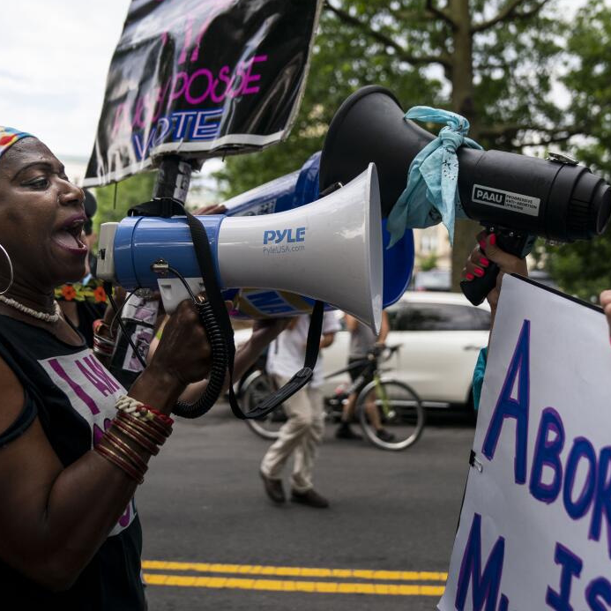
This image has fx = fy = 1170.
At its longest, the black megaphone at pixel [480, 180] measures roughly 0.40 metres.
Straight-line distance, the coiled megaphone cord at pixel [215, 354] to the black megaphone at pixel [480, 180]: 0.42 metres.
